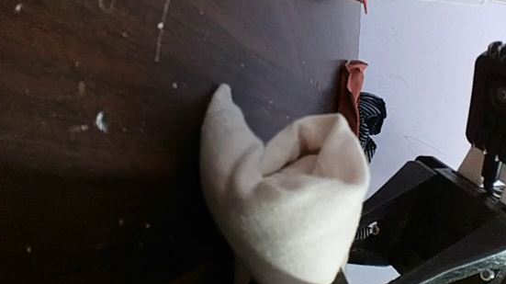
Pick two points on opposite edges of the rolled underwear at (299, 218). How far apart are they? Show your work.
Physical span ≈ 4.2 cm
Endpoints: (203, 193), (355, 233)
Span in pixels = √((355 - 203)² + (233 - 193)²) = 157 px
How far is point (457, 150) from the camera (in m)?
0.681
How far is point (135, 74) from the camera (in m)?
0.058
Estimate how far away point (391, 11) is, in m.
0.757
